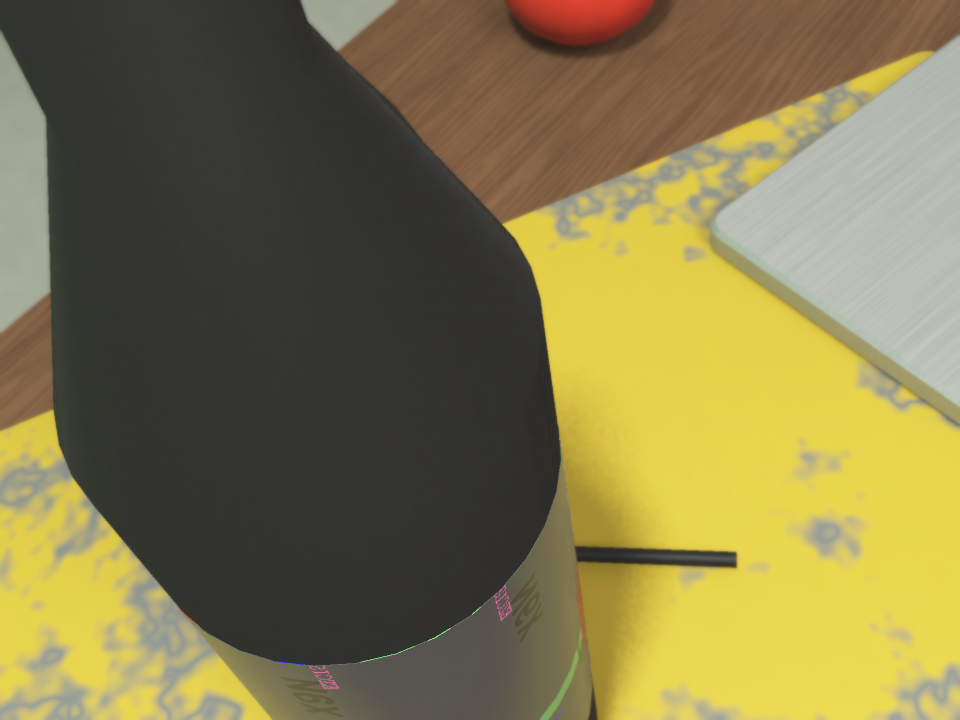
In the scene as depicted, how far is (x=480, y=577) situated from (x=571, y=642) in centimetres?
6.7

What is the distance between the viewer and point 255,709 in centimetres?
32.8

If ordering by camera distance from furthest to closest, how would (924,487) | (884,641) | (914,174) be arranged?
(914,174), (924,487), (884,641)

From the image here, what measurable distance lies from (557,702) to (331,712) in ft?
0.199

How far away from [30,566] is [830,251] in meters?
0.297

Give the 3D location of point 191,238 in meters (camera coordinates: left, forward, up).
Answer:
(0.032, 0.122, 0.014)

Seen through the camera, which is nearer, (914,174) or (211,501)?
(211,501)

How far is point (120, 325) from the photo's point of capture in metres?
0.130

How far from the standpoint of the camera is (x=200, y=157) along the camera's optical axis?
0.118 m

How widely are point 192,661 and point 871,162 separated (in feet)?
0.982

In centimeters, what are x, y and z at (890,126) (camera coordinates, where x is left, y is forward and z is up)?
(-15.8, 42.2, 9.0)

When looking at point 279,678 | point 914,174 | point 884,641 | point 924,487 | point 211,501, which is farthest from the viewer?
point 914,174

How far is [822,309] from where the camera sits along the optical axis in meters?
0.376

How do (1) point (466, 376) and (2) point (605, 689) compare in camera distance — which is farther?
(2) point (605, 689)

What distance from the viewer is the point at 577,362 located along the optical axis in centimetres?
38.9

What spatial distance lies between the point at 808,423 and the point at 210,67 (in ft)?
0.950

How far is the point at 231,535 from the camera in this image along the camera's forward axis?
143 millimetres

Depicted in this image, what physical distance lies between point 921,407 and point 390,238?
0.276m

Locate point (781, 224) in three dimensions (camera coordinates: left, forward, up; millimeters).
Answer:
(-110, 399, 49)

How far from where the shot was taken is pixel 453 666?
185 millimetres

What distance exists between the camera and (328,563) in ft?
0.482

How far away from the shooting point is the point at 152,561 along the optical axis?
0.157 m

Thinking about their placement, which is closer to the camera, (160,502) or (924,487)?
(160,502)
